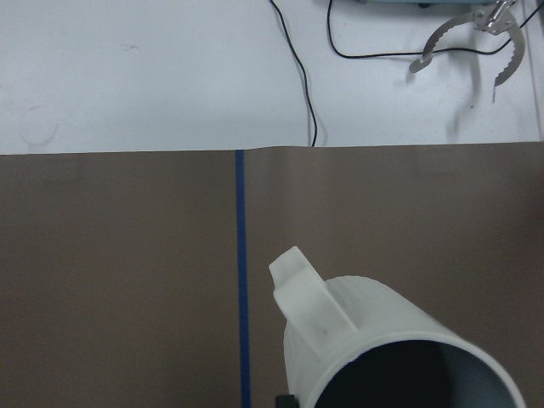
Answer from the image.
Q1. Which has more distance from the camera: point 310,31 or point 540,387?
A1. point 310,31

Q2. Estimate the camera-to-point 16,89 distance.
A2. roughly 592 mm

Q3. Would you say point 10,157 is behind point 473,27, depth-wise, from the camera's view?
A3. nope

